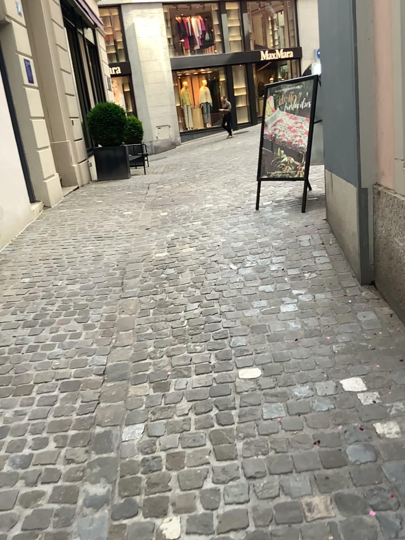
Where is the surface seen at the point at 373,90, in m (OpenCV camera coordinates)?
(0.93, -0.98, 2.89)

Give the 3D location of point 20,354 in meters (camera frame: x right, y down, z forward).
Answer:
(-1.02, 0.48, 3.01)

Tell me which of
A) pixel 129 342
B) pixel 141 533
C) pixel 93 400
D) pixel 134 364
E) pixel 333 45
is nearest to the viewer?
pixel 141 533

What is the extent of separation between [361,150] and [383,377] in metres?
1.39

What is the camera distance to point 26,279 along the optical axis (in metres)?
4.09

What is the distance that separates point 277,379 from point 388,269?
90 centimetres

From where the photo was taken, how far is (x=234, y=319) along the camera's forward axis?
123 inches

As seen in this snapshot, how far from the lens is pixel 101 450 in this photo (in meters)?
2.20

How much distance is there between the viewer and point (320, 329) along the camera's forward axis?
2.87 m

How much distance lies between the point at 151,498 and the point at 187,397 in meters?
0.60

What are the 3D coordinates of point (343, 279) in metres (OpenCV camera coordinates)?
(0.89, 0.06, 3.39)

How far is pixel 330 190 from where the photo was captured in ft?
12.9

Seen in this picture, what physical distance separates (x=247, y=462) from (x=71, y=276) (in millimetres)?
2439

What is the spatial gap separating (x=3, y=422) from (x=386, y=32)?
103 inches

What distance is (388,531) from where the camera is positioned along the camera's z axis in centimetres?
166

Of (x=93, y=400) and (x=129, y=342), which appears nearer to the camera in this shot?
(x=93, y=400)

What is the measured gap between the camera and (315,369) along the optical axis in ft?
8.28

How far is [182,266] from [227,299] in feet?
2.39

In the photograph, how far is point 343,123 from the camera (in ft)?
11.1

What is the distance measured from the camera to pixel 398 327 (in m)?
2.77

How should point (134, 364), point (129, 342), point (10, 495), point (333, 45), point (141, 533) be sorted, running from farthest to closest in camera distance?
point (333, 45) → point (129, 342) → point (134, 364) → point (10, 495) → point (141, 533)

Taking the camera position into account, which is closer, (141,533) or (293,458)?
(141,533)

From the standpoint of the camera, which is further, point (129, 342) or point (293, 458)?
point (129, 342)
